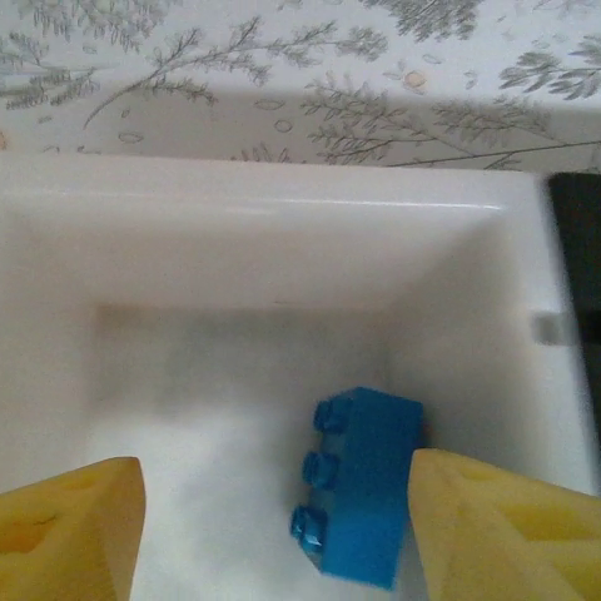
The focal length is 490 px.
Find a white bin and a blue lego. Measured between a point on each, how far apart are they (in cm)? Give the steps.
White bin: pixel (155, 309), depth ≈ 16.5 cm
Blue lego: pixel (347, 529), depth ≈ 12.1 cm
Difference in the image plane ≈ 7.9 cm
Depth difference = 16.5 - 12.1 = 4.4 cm
Straight-line distance = sqrt(difference in the image plane^2 + depth difference^2) = sqrt(7.9^2 + 4.4^2) = 9.0 cm
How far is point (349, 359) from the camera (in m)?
0.17
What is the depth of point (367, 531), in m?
0.12
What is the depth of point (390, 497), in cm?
12.4
